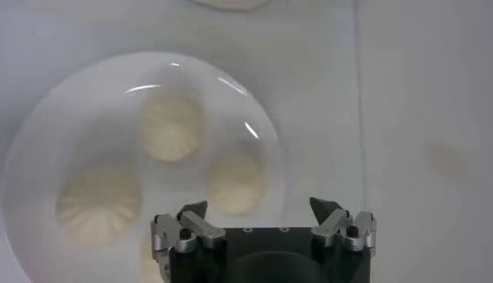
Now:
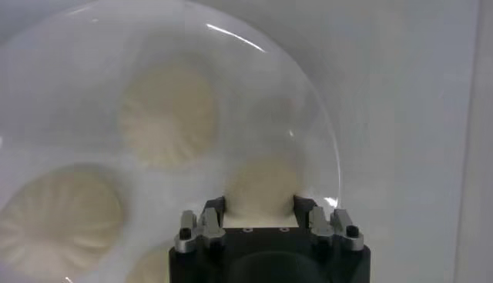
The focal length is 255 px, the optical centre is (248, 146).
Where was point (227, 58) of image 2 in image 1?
[207, 91]
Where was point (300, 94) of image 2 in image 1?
[254, 113]
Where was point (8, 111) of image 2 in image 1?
[59, 126]
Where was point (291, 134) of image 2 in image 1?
[250, 139]
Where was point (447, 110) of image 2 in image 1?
[345, 123]
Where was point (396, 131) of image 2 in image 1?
[315, 137]
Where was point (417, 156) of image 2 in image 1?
[330, 153]
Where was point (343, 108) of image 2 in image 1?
[281, 122]
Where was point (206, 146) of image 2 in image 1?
[194, 149]
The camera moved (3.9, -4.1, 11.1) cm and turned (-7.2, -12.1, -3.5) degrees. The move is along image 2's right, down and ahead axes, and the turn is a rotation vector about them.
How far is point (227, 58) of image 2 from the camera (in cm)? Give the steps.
Match in image 1: (207, 91)
Lens distortion: small
Corrected for the turn = (207, 91) rotated by (7.2, 12.1, 3.5) degrees = (265, 56)
Shift in x = 265 − 227 = 38 px
Pixels from centre = 265 − 248 = 17 px
Depth = (focal length × move right − pixels from centre × move ahead) / shift = (255 × 3.9 − 17 × 11.1) / 38 = (994.5 − 188.7) / 38 = 805.8 / 38 = 21.2 cm
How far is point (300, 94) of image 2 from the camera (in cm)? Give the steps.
Match in image 1: (254, 113)
Lens distortion: small
Corrected for the turn = (254, 113) rotated by (7.2, 12.1, 3.5) degrees = (313, 80)
Shift in y = 80 − 94 = -14 px
Pixels from centre = 80 − 146 = -66 px
Depth = (focal length × move down − pixels from centre × move ahead) / shift = (255 × (-4.1) − (-66) × 11.1) / (-14) = (-1045.5 − (-732.6)) / (-14) = -312.9 / (-14) = 22.3 cm
